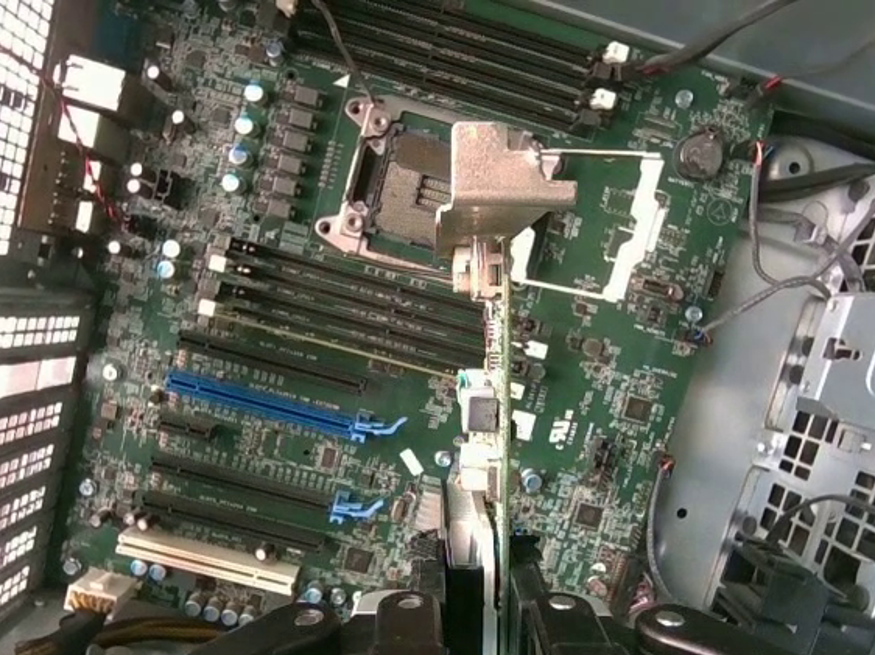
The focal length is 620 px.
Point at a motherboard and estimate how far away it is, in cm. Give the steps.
Location: (318, 374)
Endpoints: (100, 289), (698, 342)
Size in the image = sqrt((698 - 100)^2 + (342 - 289)^2) = 600 px
Real size ≈ 28.8 cm
Depth = focal length * real size / size in the image = 620 * 28.8 / 600 = 29.8 cm
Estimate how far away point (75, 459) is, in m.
0.299
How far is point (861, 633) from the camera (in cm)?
23.8
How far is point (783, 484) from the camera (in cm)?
31.1
